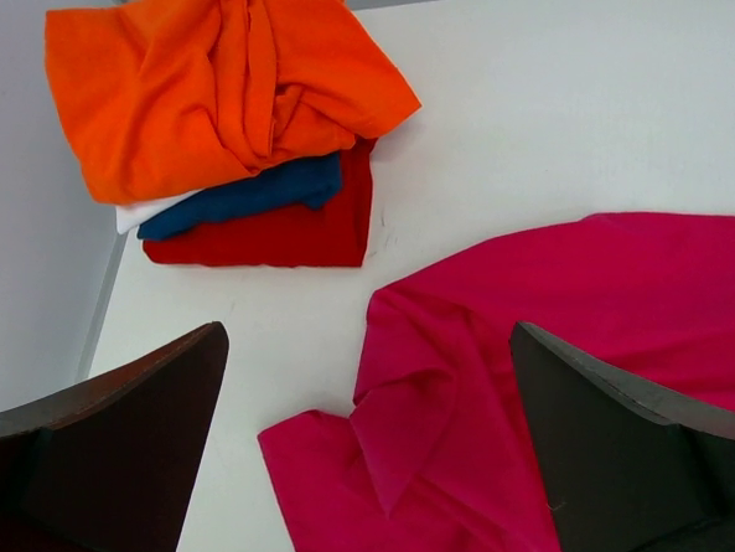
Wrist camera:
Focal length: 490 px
Is the separation between the point at column 129, row 310 and the camera under 240 millimetres? Yes or no?
no

How far away from the viewer does the point at column 107, row 15 sit in millimeters?
Somewhere near 340 millimetres.

If I'm looking through this camera, how far away is the point at column 578, row 213 in millimeters?
I'd estimate 357 millimetres.

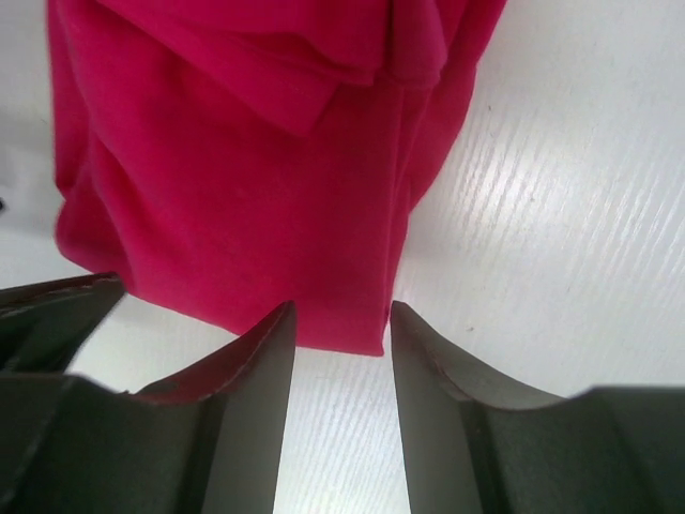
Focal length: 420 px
Is the separation between the point at column 620, row 242 and the camera under 400 millimetres? Yes or no?
yes

How far away from the viewer does the point at column 669, row 265 sit in millimeters?
Somewhere near 194 millimetres.

If I'm looking through this camera, how far away is the point at column 286, row 464 in millimeters?
I'd estimate 254 millimetres.

